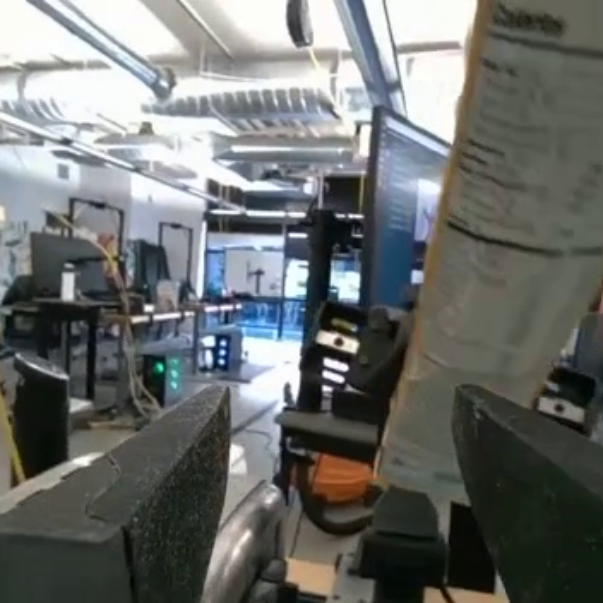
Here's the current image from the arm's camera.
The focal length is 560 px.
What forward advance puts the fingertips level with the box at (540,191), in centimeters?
2.2
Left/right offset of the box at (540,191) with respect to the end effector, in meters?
right by 0.039
